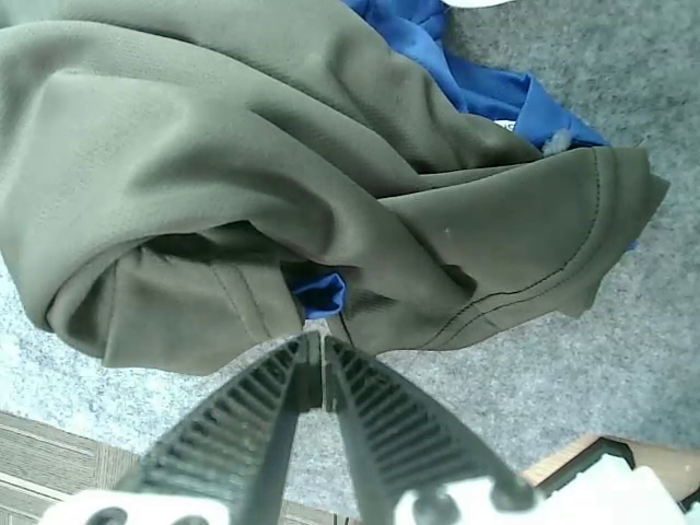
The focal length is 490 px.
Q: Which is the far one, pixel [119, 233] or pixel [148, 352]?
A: Pixel [148, 352].
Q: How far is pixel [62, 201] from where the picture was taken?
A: Approximately 136 mm.
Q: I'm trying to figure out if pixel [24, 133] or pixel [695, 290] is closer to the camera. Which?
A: Pixel [24, 133] is the nearer one.
